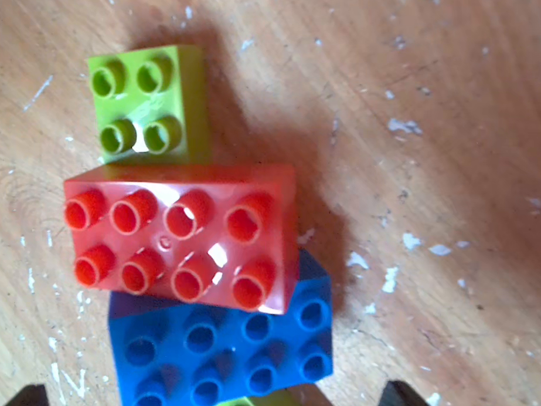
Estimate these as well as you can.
* **depth reading for the spot at pixel (300, 211) (m):** 0.133
* **the spot at pixel (285, 226) camera range (m):** 0.099
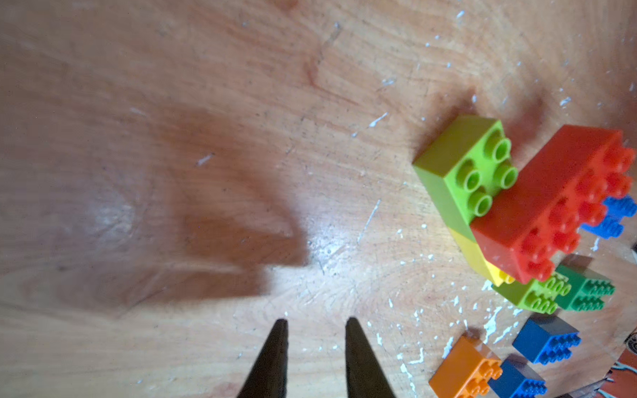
* **depth reading for the spot at pixel (516, 375) (m):** 0.239
* **the spot at pixel (426, 30) camera range (m):** 0.092
